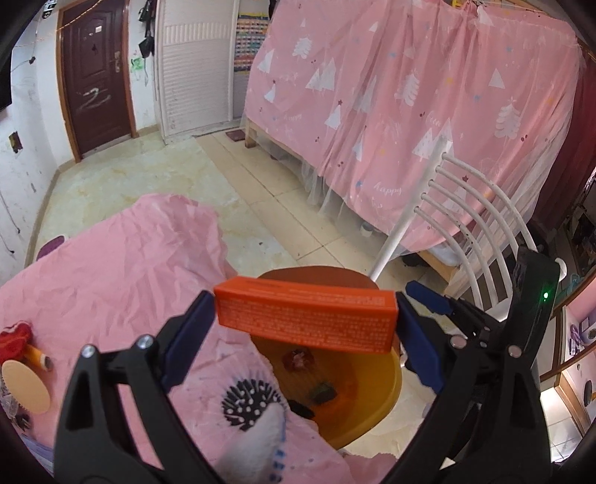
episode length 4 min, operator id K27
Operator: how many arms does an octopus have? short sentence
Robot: An octopus has eight arms.
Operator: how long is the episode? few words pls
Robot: 4 min
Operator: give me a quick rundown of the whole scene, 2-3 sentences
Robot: A black two-jawed gripper is holding an orange-red box above a yellow-orange basin with a few small items inside. To the left is a surface covered in pink cloth, with a few objects at its edge. Behind are a tiled floor, a dark brown door, a white slatted chair back and a pink curtain with a white tree pattern.
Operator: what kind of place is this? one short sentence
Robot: It looks like a lived-in room in a home, with a tiled floor.
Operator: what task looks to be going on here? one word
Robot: Sorting
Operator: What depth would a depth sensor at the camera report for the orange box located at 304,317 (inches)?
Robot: 4 inches
